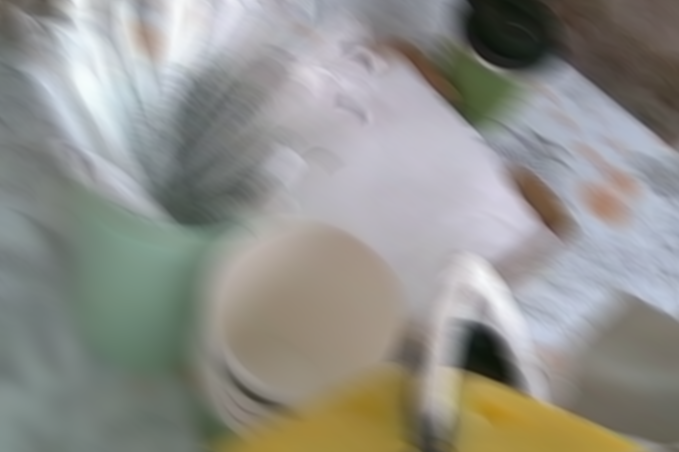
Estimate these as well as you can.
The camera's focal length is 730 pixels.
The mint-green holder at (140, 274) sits 34.0 cm from the camera.
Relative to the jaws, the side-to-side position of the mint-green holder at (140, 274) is 13.1 cm left.
